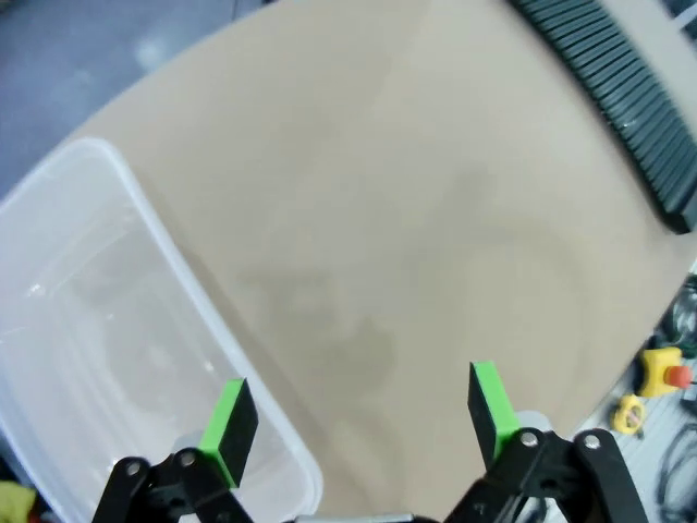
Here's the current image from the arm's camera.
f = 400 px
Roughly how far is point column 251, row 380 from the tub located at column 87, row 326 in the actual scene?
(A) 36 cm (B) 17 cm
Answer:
(B) 17 cm
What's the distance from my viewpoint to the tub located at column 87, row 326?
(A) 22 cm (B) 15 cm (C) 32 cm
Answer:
(C) 32 cm
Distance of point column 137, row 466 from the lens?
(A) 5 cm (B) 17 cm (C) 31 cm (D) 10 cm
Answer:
(D) 10 cm
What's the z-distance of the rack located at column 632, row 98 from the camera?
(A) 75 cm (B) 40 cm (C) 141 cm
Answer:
(B) 40 cm
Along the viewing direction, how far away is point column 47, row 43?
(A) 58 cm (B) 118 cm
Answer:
(B) 118 cm
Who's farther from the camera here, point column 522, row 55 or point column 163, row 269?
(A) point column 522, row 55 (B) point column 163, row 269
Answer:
(A) point column 522, row 55
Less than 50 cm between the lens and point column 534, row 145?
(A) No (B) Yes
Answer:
(B) Yes
